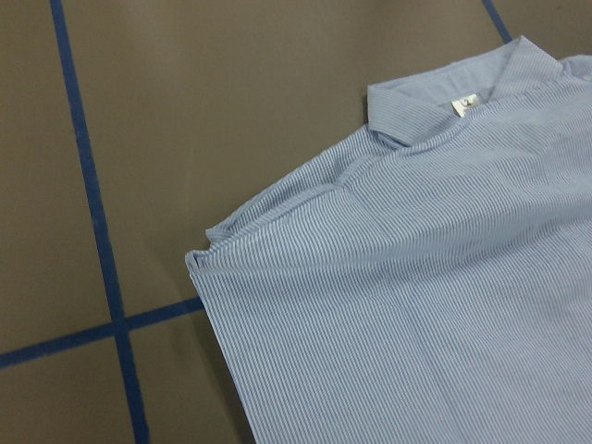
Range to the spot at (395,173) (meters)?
0.352
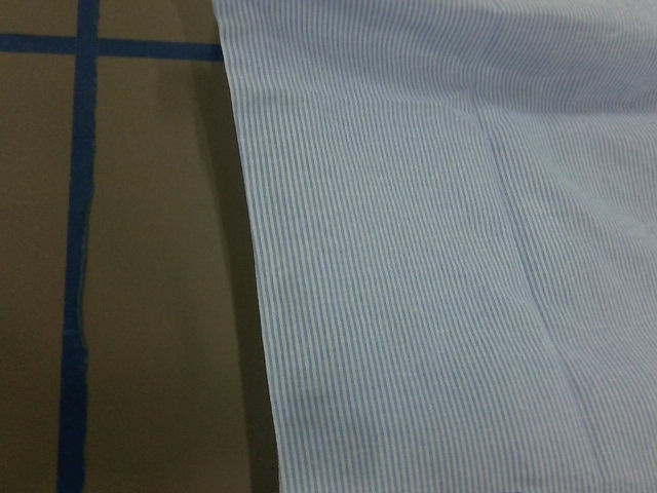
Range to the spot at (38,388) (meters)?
0.184
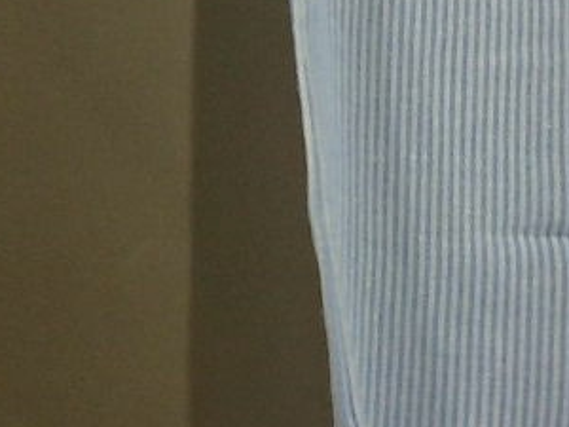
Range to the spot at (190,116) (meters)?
0.191
